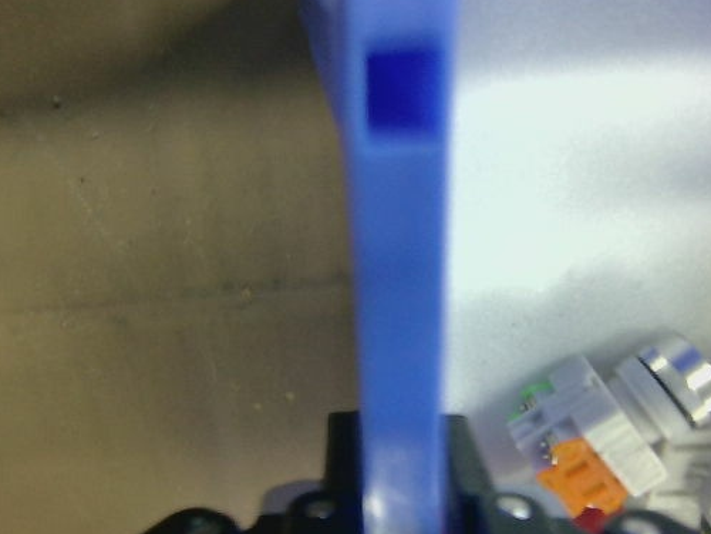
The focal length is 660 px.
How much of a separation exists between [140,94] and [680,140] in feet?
0.586

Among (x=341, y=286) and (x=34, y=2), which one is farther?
(x=341, y=286)

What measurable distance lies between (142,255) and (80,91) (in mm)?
59

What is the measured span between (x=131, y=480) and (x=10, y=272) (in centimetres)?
10.3

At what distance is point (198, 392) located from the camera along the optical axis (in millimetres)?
259

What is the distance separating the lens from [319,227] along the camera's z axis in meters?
0.232

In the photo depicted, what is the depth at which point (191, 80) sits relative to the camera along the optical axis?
206 mm

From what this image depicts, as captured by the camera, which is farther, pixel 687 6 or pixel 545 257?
pixel 545 257

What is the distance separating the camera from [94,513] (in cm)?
28.3

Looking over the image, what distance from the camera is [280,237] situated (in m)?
0.232

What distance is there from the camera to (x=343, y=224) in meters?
0.232

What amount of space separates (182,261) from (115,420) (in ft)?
0.254

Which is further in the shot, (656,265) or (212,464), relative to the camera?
(212,464)

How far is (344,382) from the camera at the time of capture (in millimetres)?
262

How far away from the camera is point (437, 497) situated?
118 millimetres

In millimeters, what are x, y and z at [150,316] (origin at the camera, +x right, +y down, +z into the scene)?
(-76, 18, 242)

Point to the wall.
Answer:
[394,257]

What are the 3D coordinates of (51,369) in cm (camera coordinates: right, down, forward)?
(-11.6, 3.9, 24.9)
